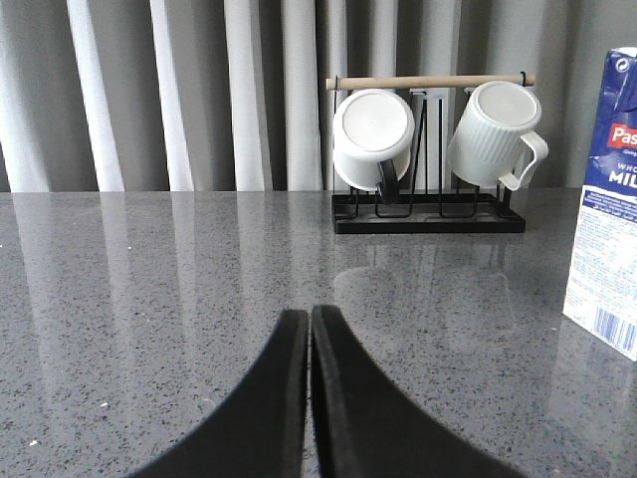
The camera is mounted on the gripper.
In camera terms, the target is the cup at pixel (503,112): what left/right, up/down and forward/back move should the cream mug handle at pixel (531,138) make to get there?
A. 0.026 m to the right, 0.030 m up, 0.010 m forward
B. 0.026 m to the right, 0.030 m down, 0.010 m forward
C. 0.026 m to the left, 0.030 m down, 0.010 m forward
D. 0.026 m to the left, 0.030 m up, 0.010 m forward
D.

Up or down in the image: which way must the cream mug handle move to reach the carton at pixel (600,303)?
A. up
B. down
B.

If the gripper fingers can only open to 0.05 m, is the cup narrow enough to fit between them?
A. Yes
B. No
B.

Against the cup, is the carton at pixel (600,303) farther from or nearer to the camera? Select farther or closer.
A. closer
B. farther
A.

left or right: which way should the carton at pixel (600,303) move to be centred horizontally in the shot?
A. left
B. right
A.

